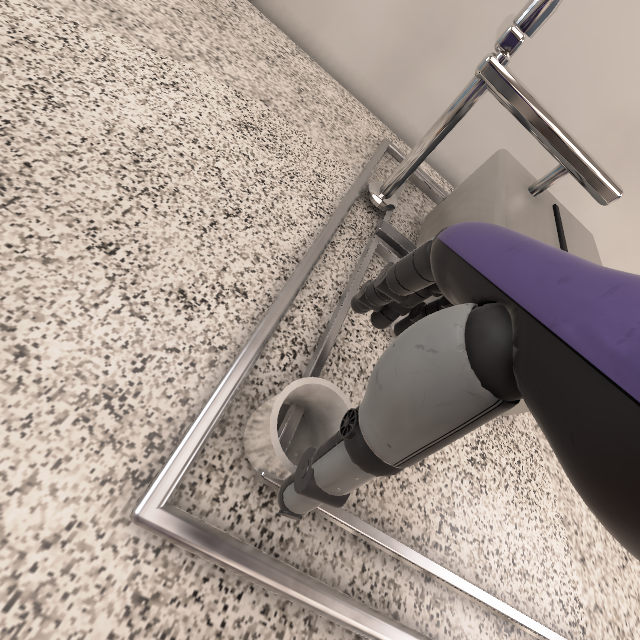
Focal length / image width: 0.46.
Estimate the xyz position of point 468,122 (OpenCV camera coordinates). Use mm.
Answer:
(355, -472, 740)

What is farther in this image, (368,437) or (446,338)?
(368,437)

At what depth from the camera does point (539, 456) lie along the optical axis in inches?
21.03

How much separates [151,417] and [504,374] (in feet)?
0.944

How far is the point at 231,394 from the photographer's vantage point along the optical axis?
0.309 metres

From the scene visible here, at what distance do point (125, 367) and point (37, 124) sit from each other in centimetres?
30.2

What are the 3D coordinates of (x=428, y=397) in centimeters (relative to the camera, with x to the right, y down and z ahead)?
(4.4, 3.1, 12.6)

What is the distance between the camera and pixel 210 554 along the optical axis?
0.249 meters

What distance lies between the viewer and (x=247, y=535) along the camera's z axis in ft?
0.921

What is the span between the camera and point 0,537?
0.693 feet

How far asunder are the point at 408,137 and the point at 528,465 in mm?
783

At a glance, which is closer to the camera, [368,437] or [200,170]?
[368,437]

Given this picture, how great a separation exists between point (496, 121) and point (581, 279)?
2.735 ft

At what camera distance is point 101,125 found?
0.387 meters

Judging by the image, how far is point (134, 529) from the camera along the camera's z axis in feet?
0.806

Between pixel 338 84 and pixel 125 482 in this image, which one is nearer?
pixel 125 482

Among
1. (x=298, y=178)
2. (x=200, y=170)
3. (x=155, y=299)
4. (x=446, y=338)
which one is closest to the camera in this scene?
(x=446, y=338)

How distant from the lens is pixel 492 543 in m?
0.409

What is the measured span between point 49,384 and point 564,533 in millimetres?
704

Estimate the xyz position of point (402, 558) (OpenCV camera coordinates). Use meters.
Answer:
(0.086, 0.249, 0.323)

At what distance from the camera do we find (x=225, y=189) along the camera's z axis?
0.443 m

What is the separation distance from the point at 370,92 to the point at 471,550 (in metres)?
0.936

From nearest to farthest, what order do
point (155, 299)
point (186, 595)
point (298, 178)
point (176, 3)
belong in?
point (186, 595)
point (155, 299)
point (298, 178)
point (176, 3)
